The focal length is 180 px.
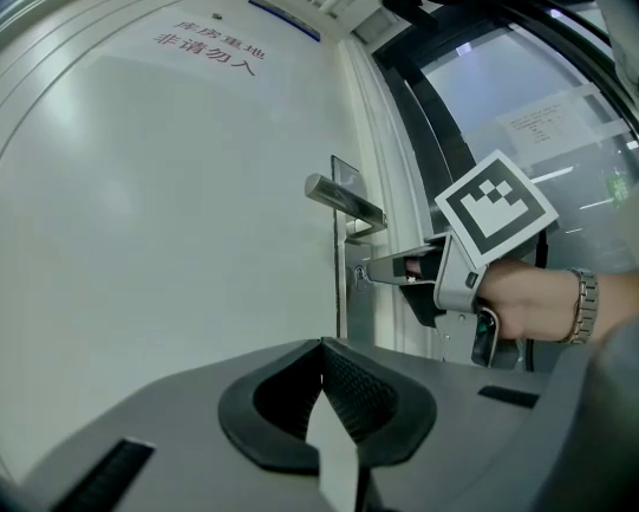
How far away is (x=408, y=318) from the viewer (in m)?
0.271

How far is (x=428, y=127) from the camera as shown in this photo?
23.09 inches

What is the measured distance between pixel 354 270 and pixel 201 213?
199 mm

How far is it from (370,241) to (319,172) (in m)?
0.133

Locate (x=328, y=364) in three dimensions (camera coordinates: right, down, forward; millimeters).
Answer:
(6, 63, 95)

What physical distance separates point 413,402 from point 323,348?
0.195ft

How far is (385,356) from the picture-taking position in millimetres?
81

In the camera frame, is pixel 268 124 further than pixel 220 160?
Yes

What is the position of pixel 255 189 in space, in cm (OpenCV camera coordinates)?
(-7.1, -7.4, 18.5)

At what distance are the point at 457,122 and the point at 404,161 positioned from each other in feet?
1.709

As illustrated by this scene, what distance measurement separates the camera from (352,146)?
1.081 ft

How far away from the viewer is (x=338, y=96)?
1.143 feet

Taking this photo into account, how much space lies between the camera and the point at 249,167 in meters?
0.183

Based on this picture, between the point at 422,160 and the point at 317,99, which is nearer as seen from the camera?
the point at 317,99

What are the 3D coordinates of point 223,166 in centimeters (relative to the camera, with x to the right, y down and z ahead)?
(-10.2, -9.6, 16.4)

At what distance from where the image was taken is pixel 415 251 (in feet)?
0.491

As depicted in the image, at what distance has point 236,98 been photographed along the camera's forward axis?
181 mm

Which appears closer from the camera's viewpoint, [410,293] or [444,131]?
[410,293]

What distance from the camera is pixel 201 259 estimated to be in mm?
140

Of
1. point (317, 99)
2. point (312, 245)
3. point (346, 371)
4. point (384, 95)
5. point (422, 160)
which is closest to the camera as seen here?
point (346, 371)

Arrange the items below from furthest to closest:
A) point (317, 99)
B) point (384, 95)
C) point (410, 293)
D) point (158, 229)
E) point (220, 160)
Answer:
point (384, 95)
point (317, 99)
point (410, 293)
point (220, 160)
point (158, 229)

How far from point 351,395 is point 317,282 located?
147 millimetres
